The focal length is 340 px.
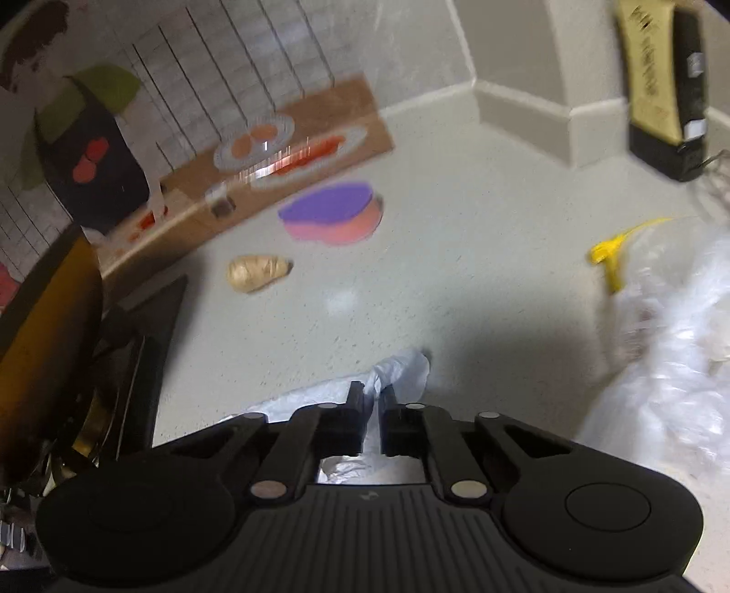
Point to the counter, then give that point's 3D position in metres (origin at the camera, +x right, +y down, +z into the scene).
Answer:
(456, 255), at (0.069, -0.040, 0.256)

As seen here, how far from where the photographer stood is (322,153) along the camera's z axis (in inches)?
16.18

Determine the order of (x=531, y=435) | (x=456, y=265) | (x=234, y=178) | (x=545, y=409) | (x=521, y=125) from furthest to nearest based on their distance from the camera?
(x=234, y=178)
(x=521, y=125)
(x=456, y=265)
(x=545, y=409)
(x=531, y=435)

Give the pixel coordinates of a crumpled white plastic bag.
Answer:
(401,367)

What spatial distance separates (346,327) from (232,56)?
35.5 cm

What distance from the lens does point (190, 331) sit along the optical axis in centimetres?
31.9

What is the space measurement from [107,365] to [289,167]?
1.131ft

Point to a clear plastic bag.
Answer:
(675,356)

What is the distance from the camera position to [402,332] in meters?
0.225

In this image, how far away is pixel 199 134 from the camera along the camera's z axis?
0.362 m

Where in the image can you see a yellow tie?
(613, 255)

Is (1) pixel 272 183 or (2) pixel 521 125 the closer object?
(2) pixel 521 125

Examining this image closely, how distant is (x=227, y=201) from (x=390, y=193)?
0.747 ft

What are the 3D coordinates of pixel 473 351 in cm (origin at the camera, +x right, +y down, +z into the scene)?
(6.3, 2.6, 19.7)

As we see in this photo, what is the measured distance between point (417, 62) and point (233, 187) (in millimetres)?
296

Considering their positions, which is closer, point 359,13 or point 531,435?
point 531,435

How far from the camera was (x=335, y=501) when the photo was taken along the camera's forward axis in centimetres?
5.5

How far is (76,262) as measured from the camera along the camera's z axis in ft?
0.684

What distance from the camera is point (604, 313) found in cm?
17.6

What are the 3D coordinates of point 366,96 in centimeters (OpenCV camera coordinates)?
(-0.2, -26.8, 37.7)

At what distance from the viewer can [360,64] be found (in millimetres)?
349
